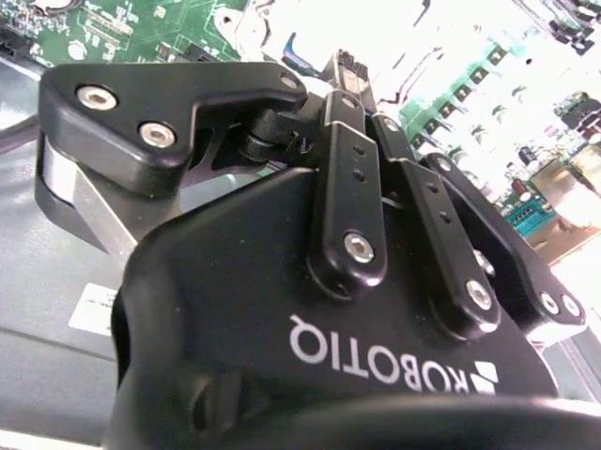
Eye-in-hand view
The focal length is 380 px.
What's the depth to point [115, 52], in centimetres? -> 16.8 cm
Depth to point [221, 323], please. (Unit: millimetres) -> 52 mm
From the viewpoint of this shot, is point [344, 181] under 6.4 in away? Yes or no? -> Yes
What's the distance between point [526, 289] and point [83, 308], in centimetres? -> 12.2 cm
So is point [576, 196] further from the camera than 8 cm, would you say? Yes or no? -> Yes
